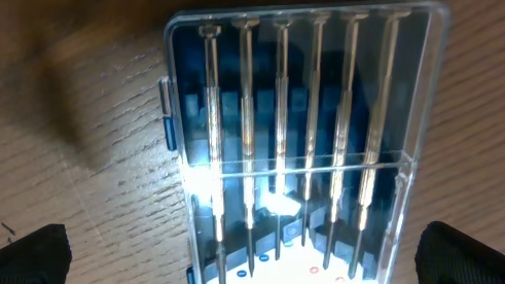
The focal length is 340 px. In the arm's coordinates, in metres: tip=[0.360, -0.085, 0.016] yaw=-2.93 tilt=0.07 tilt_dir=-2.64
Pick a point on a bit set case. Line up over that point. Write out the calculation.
Bit set case: at (297, 85)
Where the gripper would land: (220, 203)
Gap right in the image ≈ 0.023 m
Gap up in the image ≈ 0.042 m
Image right, in the arm's axes = (cos(yaw), sin(yaw)) = (cos(-2.93), sin(-2.93)) = (-0.978, -0.210)
Image up, in the arm's axes = (-sin(yaw), cos(yaw)) = (0.210, -0.978)
Move = gap right × image right + gap up × image up = 0.023 × (-0.978, -0.210) + 0.042 × (0.210, -0.978) = (-0.014, -0.046) m
New position = tip + move = (0.360, -0.085) + (-0.014, -0.046) = (0.346, -0.131) m
Distance to move = √((-0.014)² + (-0.046)²) = 0.048 m
Already lined up (within 0.02 m)? 0.048 ≥ 0.02, so no
